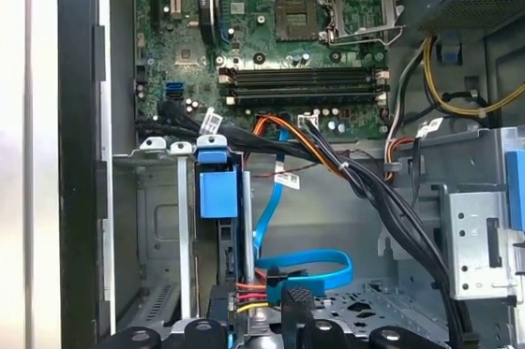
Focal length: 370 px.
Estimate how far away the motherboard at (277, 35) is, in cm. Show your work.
True size ≈ 24.8 cm
Edges: (136, 35), (398, 35)
Apparent size = 398 − 136 = 262 px
Depth = focal length × true size ÷ apparent size = 370 × 24.8 ÷ 262 = 35.0 cm
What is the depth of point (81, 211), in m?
0.196
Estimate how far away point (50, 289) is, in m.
0.363
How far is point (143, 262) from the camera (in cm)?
36.1
